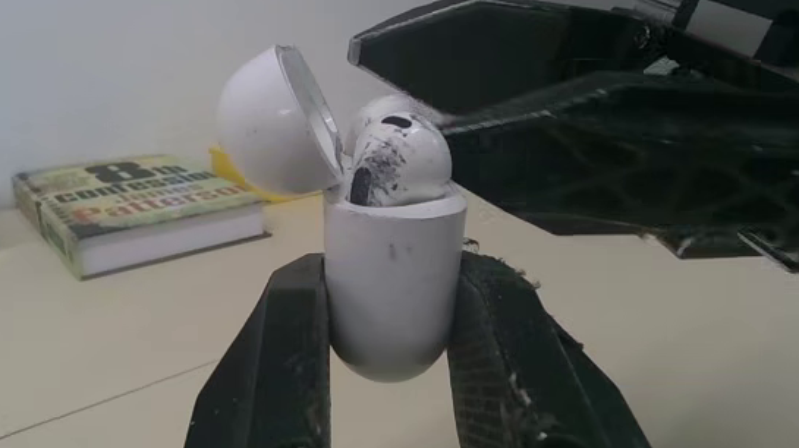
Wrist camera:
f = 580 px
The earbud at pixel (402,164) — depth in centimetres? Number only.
7.6
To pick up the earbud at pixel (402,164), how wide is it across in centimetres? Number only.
1.3
